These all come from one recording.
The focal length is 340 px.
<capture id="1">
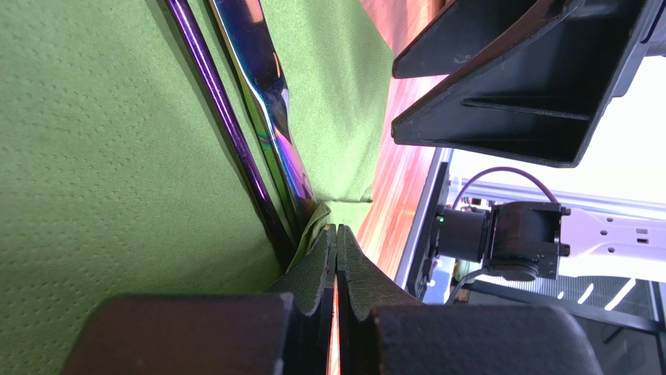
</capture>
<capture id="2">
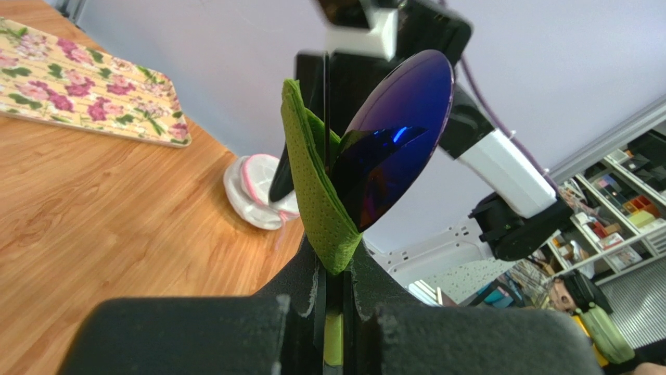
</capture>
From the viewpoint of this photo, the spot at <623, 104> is 0.691 m away.
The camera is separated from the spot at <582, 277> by 3.725 m.
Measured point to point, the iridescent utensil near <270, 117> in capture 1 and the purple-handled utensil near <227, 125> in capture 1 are 0.017 m apart.
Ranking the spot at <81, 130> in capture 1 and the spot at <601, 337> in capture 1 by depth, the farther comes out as the spot at <601, 337> in capture 1.
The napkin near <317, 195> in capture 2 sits 0.094 m from the camera.
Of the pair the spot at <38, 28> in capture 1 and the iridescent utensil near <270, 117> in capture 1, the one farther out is the iridescent utensil near <270, 117> in capture 1.
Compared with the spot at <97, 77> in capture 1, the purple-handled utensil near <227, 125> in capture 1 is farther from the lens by 0.030 m.
